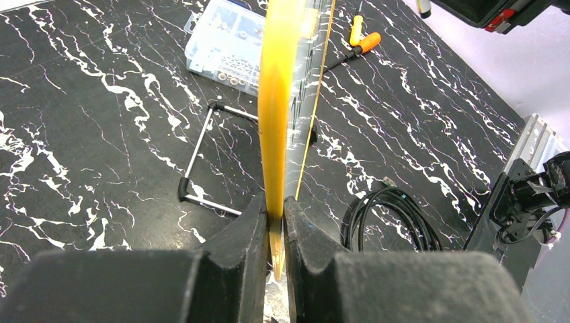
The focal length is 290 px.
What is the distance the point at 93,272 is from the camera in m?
0.032

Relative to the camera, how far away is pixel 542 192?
514 mm

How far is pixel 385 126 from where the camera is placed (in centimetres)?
53.6

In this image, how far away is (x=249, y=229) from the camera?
0.311 feet

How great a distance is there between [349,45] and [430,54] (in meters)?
0.234

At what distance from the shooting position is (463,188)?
541mm

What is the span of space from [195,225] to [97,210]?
11.0cm

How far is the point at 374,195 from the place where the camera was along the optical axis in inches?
17.64

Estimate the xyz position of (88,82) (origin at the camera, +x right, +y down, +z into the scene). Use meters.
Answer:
(-0.256, -0.109, 0.384)

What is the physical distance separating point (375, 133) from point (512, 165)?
34.5 centimetres

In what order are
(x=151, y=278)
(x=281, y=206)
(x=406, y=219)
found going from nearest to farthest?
1. (x=151, y=278)
2. (x=281, y=206)
3. (x=406, y=219)

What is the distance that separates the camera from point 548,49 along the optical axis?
0.635 metres

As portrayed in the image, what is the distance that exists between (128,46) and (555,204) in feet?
2.474

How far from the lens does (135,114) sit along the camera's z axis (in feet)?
1.272

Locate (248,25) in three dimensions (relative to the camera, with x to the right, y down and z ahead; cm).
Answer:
(-5.1, -22.4, 46.8)

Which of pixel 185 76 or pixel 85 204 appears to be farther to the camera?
pixel 185 76

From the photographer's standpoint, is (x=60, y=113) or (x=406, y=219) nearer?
(x=60, y=113)
